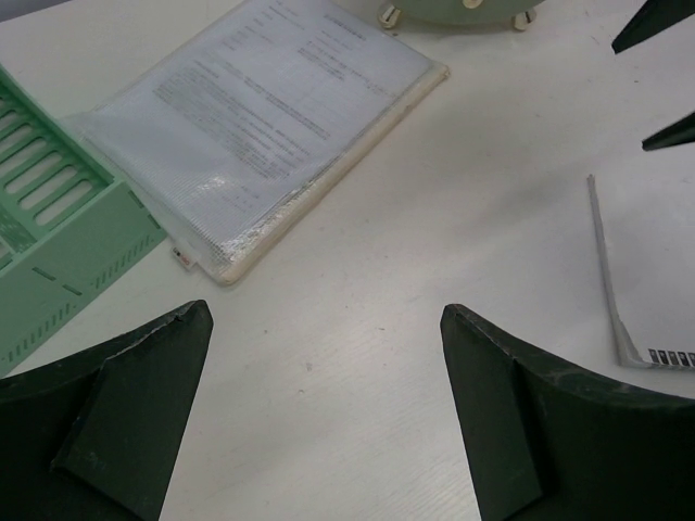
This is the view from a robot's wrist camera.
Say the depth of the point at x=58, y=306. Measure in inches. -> 12.8 in.
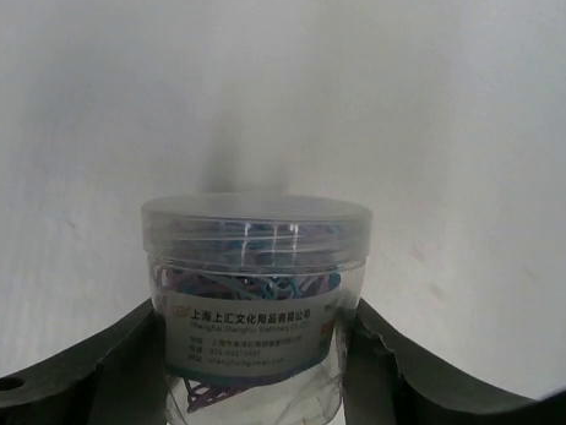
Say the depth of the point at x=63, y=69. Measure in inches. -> 7.5 in.
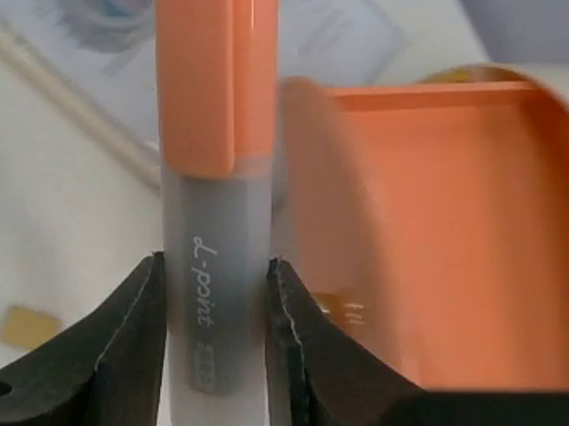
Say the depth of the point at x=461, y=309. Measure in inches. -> 12.6 in.
